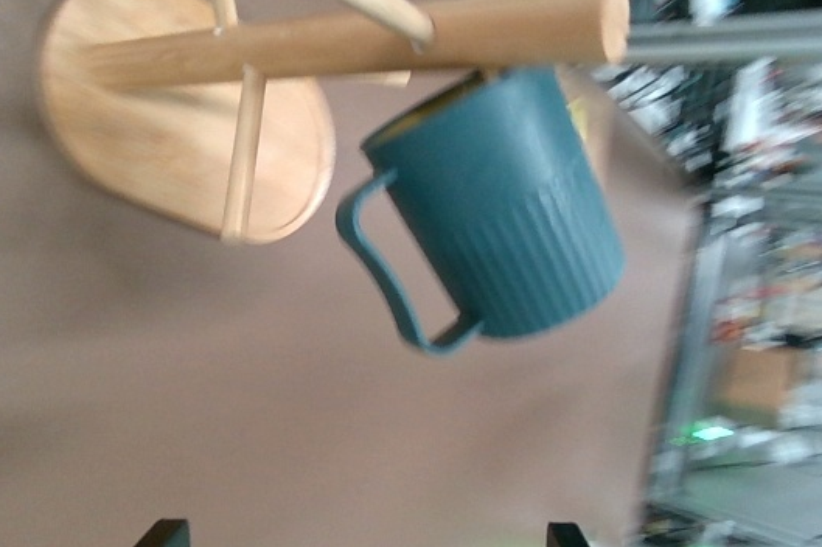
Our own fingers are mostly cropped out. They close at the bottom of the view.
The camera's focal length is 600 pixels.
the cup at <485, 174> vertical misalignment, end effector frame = Up 4.1 in
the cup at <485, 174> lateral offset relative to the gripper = Right 1.5 in
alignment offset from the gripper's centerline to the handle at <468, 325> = Right 1.4 in and up 1.8 in
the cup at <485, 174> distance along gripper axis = 2.2 in
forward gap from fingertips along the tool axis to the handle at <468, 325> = 3.6 in
